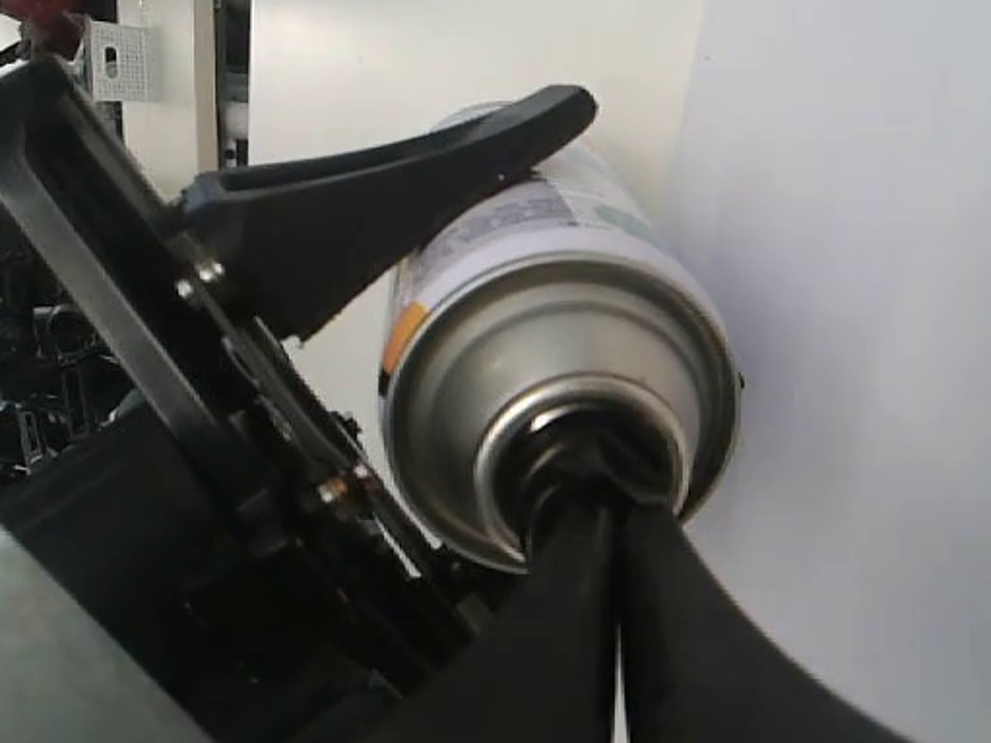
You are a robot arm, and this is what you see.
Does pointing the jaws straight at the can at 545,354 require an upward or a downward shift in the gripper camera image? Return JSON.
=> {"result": "up"}
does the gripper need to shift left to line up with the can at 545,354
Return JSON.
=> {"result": true}
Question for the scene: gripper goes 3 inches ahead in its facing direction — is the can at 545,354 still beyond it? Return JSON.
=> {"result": false}
